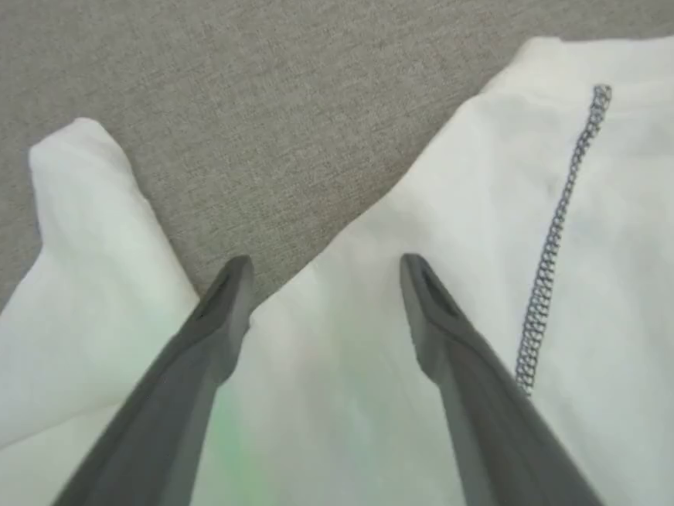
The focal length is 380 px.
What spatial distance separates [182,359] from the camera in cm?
7.4

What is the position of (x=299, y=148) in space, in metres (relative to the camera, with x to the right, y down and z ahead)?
(-0.013, -0.036, 0.128)

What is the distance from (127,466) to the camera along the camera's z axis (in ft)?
0.182

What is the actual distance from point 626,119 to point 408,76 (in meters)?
0.074

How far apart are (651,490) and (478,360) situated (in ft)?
0.316

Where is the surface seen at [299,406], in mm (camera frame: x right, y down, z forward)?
(-12, 49, 122)

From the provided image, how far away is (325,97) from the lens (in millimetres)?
130

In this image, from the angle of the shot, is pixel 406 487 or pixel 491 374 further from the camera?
pixel 406 487

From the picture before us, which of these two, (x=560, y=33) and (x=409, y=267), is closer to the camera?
(x=409, y=267)

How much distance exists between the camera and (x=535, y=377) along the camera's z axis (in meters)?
0.125

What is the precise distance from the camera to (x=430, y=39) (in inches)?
5.14

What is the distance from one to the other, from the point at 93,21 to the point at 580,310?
212mm

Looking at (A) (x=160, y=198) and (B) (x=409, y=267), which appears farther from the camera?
(A) (x=160, y=198)

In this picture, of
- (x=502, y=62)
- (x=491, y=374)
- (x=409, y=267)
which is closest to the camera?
(x=491, y=374)

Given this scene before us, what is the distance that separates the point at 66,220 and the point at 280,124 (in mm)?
84

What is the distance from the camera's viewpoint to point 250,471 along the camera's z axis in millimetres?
120

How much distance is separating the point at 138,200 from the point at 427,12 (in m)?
0.122

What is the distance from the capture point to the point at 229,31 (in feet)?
0.444

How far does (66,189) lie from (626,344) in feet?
0.642

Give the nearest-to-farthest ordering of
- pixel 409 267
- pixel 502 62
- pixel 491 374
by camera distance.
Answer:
pixel 491 374
pixel 409 267
pixel 502 62

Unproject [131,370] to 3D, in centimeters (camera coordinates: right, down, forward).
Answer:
(-6.8, 3.9, 12.2)

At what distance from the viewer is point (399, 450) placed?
0.118 m

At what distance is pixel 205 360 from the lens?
0.250 feet
